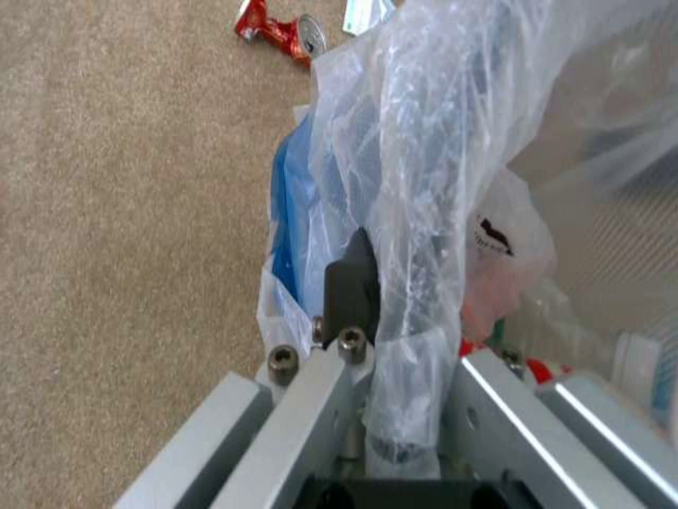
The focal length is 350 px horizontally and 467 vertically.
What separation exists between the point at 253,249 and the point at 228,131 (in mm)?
119

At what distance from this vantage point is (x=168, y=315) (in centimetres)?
33.8

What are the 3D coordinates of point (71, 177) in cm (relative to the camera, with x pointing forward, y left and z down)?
(35.3, 27.5, -6.2)

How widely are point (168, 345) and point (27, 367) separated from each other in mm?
112

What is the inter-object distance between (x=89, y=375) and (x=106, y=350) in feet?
0.067

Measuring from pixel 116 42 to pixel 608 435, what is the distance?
0.518 m

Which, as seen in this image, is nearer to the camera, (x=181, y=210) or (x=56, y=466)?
(x=56, y=466)

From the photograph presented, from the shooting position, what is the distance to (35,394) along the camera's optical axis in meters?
0.292

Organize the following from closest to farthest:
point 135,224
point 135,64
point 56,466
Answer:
point 56,466 → point 135,224 → point 135,64

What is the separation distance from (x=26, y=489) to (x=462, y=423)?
0.353 meters

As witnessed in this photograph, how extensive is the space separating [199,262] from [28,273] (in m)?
0.149

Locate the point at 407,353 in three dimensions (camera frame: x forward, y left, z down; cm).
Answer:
(9.2, -1.8, 1.9)

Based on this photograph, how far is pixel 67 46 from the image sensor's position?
394 mm

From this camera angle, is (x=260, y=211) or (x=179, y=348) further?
(x=260, y=211)

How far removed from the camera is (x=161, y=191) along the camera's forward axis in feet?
1.222

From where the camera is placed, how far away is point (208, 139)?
404 mm

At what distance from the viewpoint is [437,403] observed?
91mm

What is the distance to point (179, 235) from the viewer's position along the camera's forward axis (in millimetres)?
364

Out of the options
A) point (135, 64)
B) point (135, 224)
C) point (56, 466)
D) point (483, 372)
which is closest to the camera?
point (483, 372)

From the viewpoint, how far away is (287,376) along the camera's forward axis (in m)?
0.092

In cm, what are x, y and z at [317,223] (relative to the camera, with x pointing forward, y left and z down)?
(17.3, 1.0, -1.3)

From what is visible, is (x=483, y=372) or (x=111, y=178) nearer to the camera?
(x=483, y=372)

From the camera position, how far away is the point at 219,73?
1.420 feet
